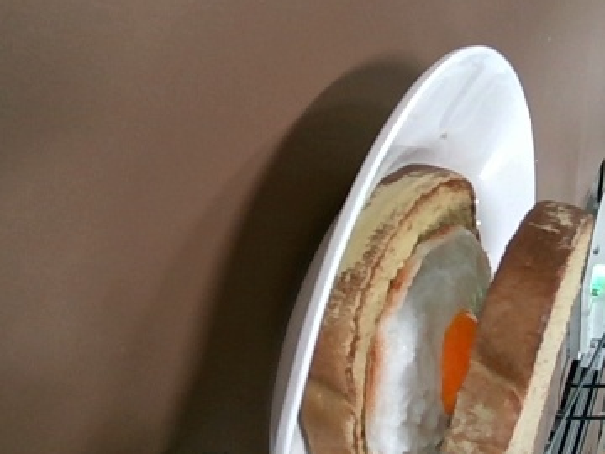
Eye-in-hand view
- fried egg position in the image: (434,357)
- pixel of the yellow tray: Not in the image
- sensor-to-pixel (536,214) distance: 0.20 m
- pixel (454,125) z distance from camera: 0.22 m
